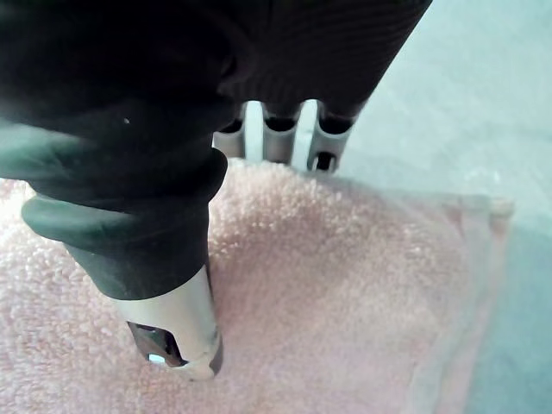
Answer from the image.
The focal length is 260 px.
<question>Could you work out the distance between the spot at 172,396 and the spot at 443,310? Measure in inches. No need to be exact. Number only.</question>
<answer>6</answer>
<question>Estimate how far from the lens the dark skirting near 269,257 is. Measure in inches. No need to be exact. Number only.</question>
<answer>Not in view.</answer>
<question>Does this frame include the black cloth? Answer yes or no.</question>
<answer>No.</answer>
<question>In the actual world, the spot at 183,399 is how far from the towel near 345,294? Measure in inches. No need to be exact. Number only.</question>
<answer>3</answer>
